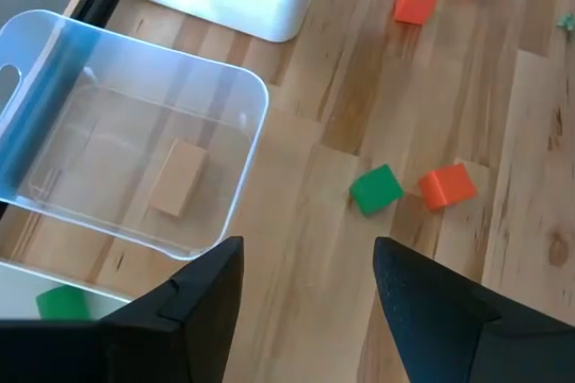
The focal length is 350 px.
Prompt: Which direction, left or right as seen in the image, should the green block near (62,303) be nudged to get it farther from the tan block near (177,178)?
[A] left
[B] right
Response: A

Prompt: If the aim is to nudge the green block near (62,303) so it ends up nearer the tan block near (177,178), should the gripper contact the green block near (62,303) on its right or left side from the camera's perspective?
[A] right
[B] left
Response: B

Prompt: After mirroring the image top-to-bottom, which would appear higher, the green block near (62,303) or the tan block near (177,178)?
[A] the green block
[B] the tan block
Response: A

